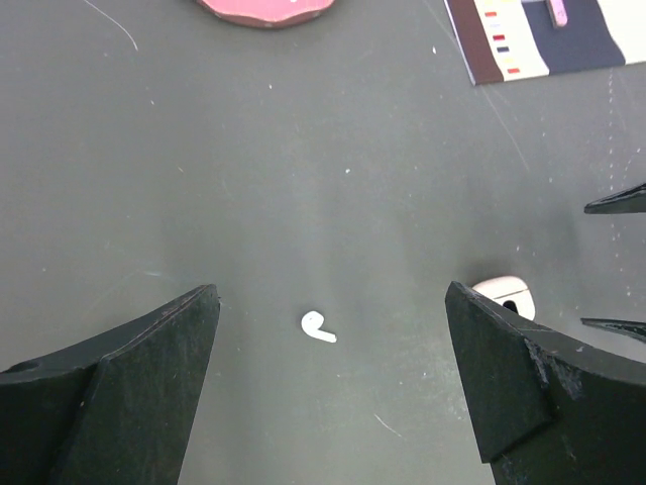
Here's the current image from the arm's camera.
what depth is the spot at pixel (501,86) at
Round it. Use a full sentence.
From where the picture was taken, the spot at pixel (501,86) is about 39 centimeters away.
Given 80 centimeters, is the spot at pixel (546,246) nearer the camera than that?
yes
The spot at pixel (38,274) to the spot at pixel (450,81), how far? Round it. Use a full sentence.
The real-world distance between the spot at pixel (38,274) and the spot at pixel (450,81) is approximately 40 centimeters.
